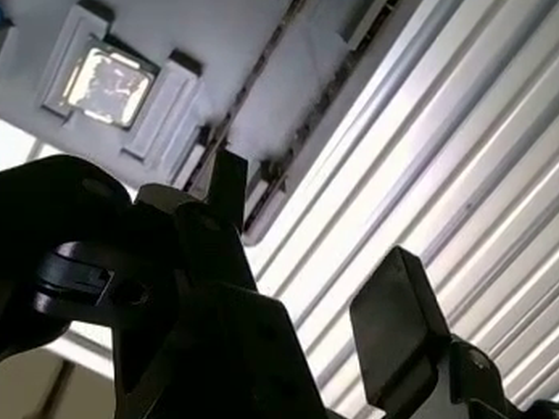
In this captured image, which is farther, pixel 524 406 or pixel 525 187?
pixel 524 406

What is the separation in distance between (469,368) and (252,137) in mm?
226

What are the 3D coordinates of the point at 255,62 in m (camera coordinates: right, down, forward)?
(-0.012, -0.070, 0.311)

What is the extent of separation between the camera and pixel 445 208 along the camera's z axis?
35.4cm

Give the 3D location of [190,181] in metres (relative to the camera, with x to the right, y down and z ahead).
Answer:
(-0.045, -0.014, 0.327)

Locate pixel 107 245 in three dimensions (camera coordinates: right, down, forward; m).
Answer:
(-0.027, 0.006, 0.098)

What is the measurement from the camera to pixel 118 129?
0.322m

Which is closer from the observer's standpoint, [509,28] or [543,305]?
[509,28]

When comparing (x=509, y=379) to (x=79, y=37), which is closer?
(x=79, y=37)

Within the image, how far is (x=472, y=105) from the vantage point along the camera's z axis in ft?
1.083

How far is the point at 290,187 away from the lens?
339mm

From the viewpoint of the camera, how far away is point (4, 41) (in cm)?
30.6

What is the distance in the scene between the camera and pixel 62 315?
0.318 feet

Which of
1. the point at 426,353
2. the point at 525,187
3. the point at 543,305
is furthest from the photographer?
the point at 543,305

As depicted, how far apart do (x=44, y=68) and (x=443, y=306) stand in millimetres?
256

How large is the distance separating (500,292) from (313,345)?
11.7 cm

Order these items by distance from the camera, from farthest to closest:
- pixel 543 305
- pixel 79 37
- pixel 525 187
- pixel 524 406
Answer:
1. pixel 524 406
2. pixel 543 305
3. pixel 525 187
4. pixel 79 37

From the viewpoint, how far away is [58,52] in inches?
11.83

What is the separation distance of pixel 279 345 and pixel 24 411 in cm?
49.9

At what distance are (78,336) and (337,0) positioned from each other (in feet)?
0.809

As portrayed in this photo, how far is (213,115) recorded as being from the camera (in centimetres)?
32.2

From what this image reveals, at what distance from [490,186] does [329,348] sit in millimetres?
138

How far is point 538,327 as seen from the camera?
38.9cm
